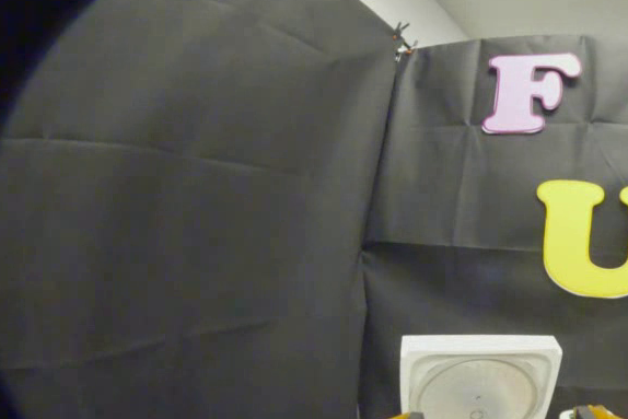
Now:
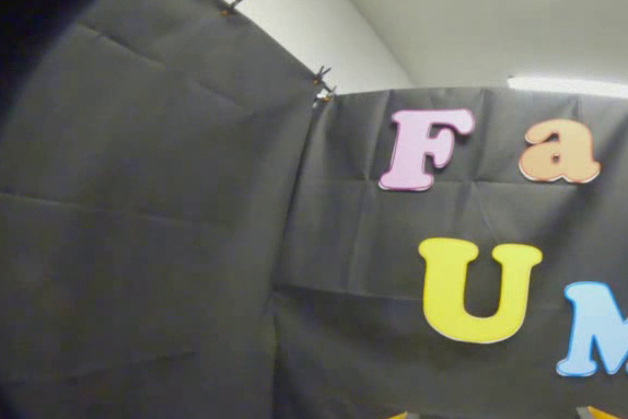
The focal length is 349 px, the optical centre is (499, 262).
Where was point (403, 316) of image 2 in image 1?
[518, 270]
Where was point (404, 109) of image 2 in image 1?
[501, 55]
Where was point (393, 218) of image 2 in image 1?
[501, 163]
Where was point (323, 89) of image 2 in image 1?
[402, 44]
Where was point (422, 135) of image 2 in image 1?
[526, 78]
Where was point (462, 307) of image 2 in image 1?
[587, 257]
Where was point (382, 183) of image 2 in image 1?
[486, 127]
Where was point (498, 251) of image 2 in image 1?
[626, 193]
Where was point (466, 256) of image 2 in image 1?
[591, 199]
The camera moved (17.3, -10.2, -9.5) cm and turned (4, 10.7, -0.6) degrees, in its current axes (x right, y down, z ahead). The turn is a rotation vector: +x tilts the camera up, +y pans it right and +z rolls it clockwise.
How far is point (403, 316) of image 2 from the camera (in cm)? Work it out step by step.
In image 1: (518, 270)
Lens distortion: too large to triangulate
Depth by eye ≈ 102.5 cm
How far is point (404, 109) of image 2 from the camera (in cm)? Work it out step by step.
In image 1: (501, 55)
Lens distortion: too large to triangulate
Depth by eye ≈ 123.7 cm
